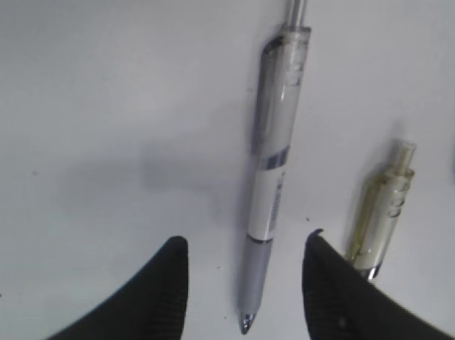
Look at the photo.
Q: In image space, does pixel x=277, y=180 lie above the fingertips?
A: Yes.
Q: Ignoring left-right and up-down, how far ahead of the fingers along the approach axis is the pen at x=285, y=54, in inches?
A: 1.1 inches or so.
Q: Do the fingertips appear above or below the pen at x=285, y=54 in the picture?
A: In the picture, the fingertips are below the pen at x=285, y=54.
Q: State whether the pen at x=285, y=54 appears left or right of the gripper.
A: My answer: right.
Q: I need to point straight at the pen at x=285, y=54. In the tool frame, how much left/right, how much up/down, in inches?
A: The gripper should go 0.5 inches right and 2.5 inches up.
